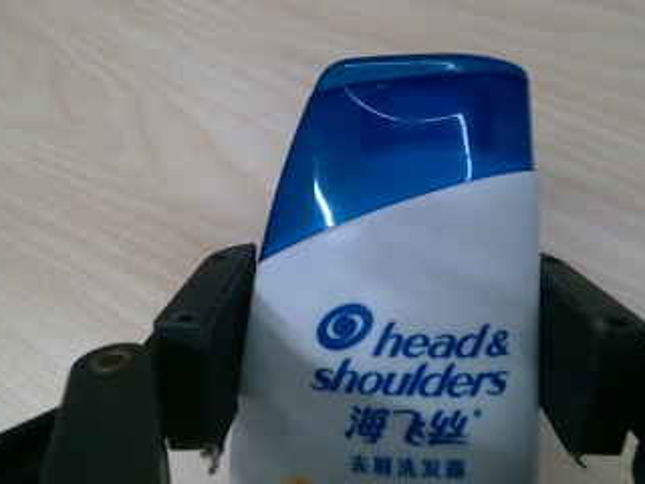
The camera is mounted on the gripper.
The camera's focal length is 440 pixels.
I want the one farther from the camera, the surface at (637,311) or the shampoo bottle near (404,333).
the surface at (637,311)
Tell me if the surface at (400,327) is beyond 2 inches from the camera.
yes
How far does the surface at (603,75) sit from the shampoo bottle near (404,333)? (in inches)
5.5 inches
